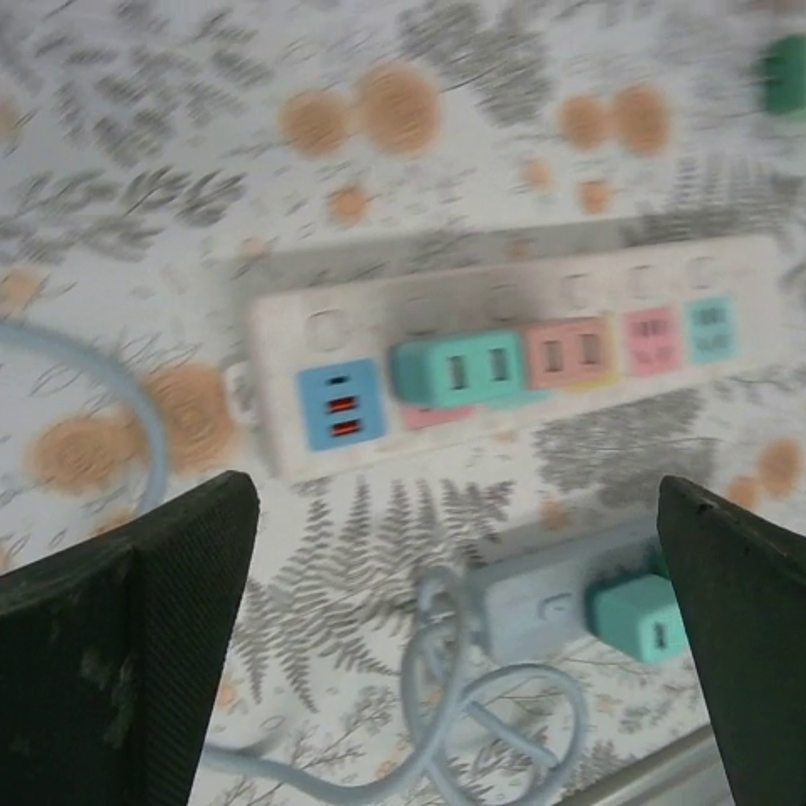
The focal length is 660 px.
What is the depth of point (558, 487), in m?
0.359
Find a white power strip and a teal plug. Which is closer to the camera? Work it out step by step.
White power strip: at (687, 309), depth ~ 35.2 cm
Teal plug: at (635, 620), depth ~ 29.8 cm
Depths: 29.8 < 35.2
Answer: teal plug
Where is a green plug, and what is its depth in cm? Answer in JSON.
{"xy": [803, 68], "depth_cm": 38.8}
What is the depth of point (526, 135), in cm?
34.0
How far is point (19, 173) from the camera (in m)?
0.249
